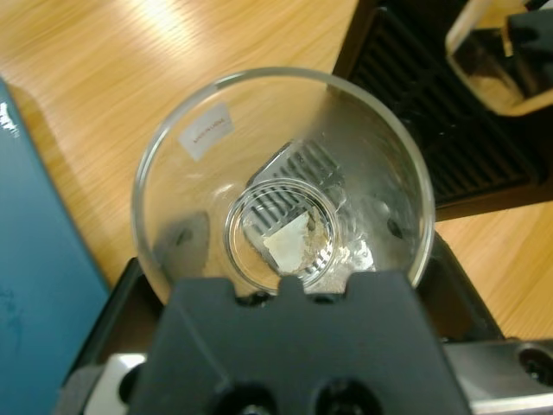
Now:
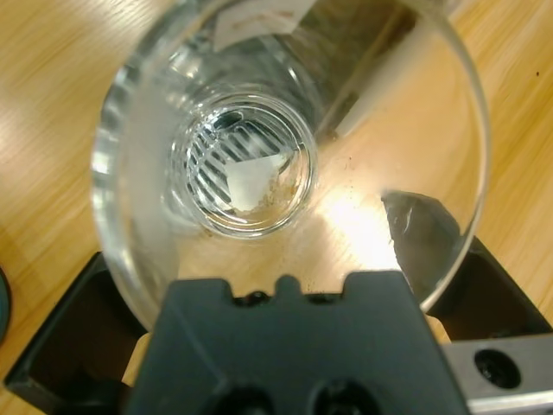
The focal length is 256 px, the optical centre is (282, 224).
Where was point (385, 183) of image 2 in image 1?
hidden
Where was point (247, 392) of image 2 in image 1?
on the gripper
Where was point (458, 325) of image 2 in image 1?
on the gripper
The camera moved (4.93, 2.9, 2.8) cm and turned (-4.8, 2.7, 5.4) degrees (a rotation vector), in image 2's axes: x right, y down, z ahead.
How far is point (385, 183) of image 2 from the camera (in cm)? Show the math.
Match in image 1: hidden, so can't triangulate
Depth ≈ 16.0 cm
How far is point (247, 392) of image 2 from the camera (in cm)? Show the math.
Match in image 1: it moves with the camera, so can't triangulate
Depth ≈ 4.1 cm
